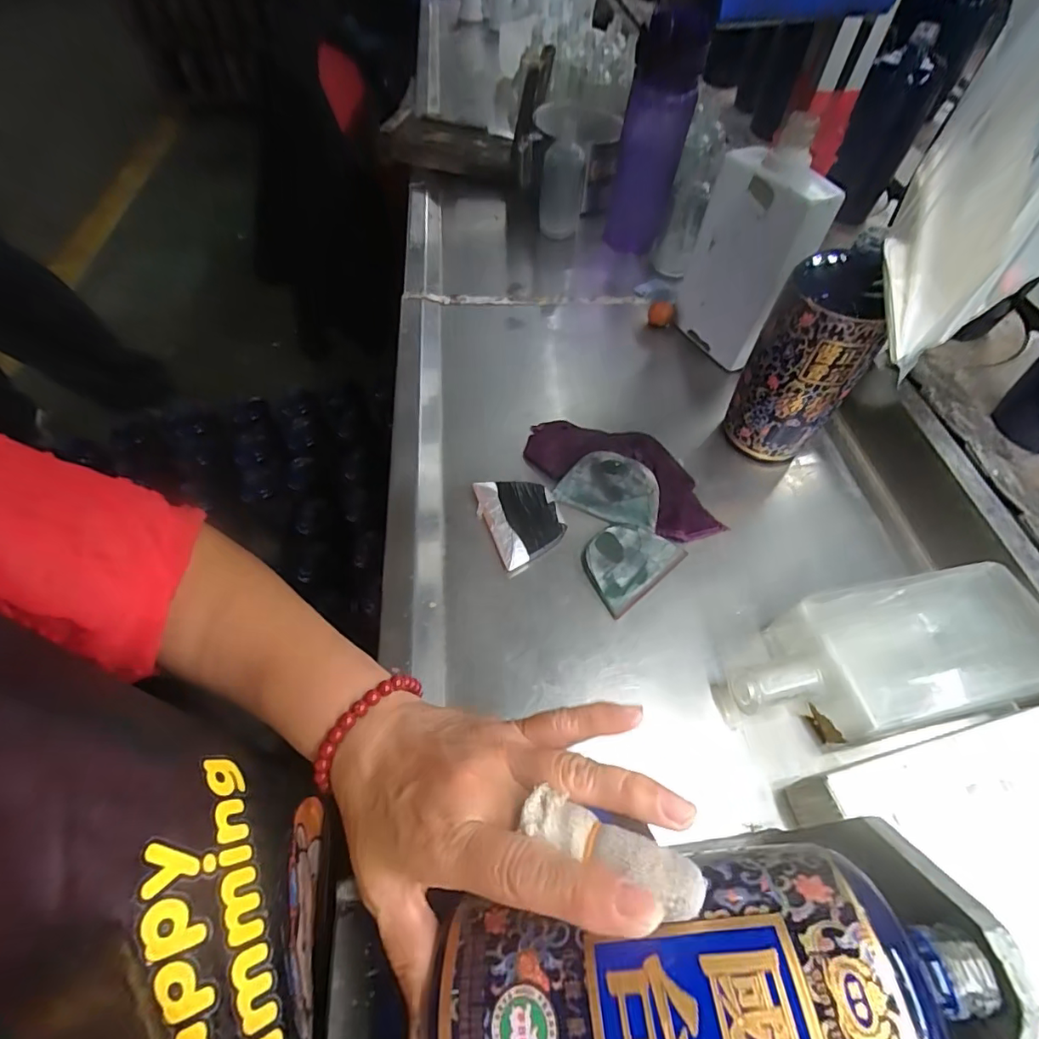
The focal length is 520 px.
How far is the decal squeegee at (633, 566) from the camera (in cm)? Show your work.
Edges: (608, 610), (680, 545)
Actual size ≈ 7.5 cm
Size in the image = √((680 - 608)² + (610 - 545)²) = 97 px
Depth = focal length × actual size / size in the image = 520 × 7.5 / 97 = 40.2 cm
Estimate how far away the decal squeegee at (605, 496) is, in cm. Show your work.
Edges: (557, 483), (657, 518)
Actual size ≈ 8.9 cm
Size in the image = √((657 - 557)² + (518 - 483)²) = 106 px
Depth = focal length × actual size / size in the image = 520 × 8.9 / 106 = 43.7 cm
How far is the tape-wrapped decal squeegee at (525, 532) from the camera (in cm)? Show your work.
Edges: (478, 482), (520, 570)
Actual size ≈ 7.9 cm
Size in the image = √((520 - 478)² + (570 - 482)²) = 98 px
Depth = focal length × actual size / size in the image = 520 × 7.9 / 98 = 41.9 cm
